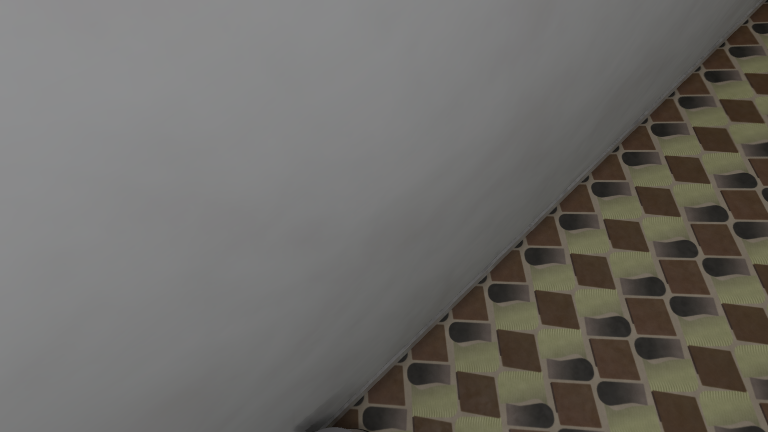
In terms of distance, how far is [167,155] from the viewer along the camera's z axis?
0.316 metres

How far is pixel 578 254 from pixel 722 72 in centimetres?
123.5

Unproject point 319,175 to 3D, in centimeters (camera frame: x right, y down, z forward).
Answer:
(-7.2, -4.5, 46.8)

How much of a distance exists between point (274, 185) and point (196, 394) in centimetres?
38.0

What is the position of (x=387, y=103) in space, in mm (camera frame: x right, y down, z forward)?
(4, -126, 468)

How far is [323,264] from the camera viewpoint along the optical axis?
621 mm

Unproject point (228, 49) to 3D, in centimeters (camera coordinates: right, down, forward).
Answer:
(-10.9, -11.7, 29.5)

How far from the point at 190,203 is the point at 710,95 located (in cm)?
238.0

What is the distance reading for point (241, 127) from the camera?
348 millimetres

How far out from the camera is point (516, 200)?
123.1 cm

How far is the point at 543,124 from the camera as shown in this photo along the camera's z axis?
927mm

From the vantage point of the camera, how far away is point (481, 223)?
1.120 meters

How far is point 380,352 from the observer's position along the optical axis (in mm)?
1295

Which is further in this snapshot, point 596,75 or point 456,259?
point 456,259

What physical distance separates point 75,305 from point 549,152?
42.50 inches

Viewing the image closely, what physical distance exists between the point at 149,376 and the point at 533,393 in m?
1.324

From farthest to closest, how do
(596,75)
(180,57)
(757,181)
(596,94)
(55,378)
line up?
(757,181) > (596,94) > (596,75) > (55,378) > (180,57)

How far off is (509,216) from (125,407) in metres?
1.093

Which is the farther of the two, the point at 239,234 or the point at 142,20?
the point at 239,234

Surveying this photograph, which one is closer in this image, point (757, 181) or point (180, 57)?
point (180, 57)

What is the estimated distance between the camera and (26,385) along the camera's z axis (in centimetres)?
36.9

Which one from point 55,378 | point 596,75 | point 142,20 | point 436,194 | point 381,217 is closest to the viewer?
point 142,20

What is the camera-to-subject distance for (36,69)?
225 mm
